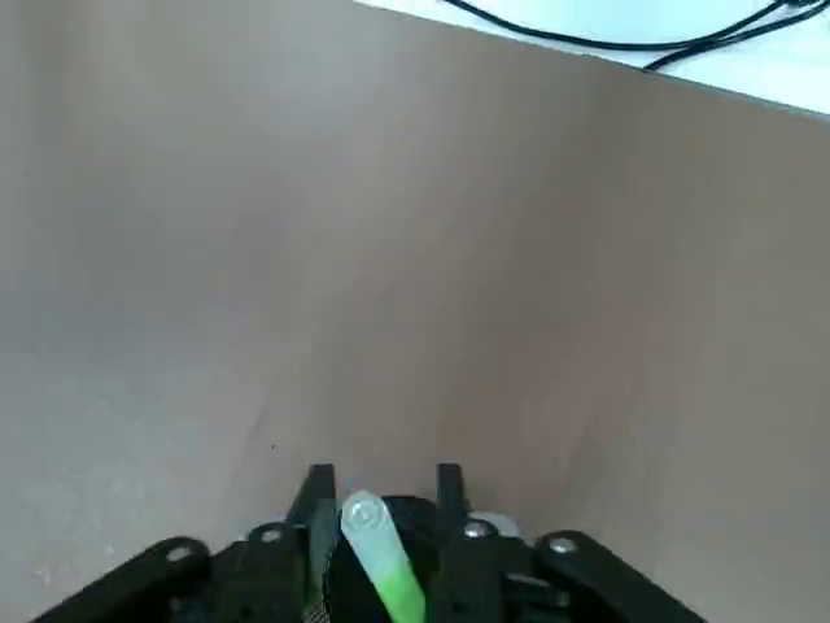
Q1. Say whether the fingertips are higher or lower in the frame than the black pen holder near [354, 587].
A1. higher

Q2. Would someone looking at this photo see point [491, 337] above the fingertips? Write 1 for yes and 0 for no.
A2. 1

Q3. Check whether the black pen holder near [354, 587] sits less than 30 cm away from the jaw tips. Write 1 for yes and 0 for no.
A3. 1

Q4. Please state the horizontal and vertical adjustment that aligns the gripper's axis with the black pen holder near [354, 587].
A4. left: 2.2 cm, down: 8.9 cm

